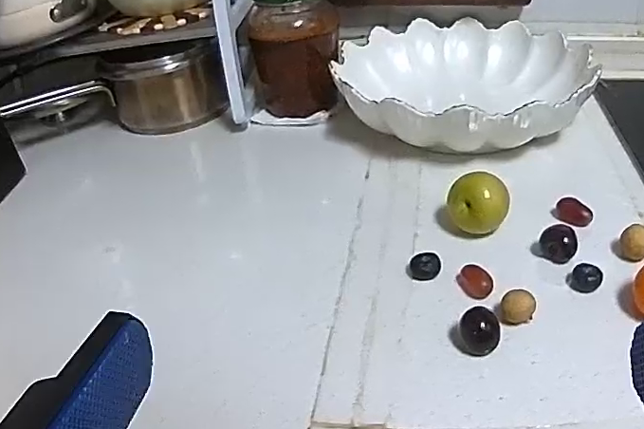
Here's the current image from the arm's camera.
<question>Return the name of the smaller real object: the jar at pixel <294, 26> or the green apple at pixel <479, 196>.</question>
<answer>The green apple</answer>
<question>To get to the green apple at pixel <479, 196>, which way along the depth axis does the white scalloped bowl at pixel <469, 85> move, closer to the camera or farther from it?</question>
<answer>Closer</answer>
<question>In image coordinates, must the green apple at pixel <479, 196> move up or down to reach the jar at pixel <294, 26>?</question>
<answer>Up</answer>
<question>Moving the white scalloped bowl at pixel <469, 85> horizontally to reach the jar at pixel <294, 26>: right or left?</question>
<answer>Left</answer>
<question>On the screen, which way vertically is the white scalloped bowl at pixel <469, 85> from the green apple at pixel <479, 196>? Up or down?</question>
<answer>Up</answer>
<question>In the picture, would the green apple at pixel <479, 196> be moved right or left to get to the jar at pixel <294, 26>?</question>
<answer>Left</answer>
